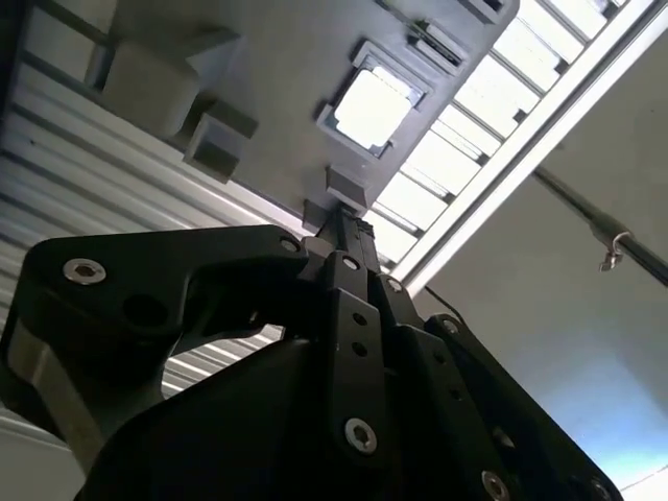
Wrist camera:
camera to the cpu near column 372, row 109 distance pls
The camera is 28.1cm from the cpu near column 372, row 109.

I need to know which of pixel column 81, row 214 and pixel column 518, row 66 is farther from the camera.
Looks like pixel column 81, row 214.

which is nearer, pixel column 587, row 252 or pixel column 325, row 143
Pixel column 325, row 143.

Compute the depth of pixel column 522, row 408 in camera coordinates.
Looks like 9.2cm.

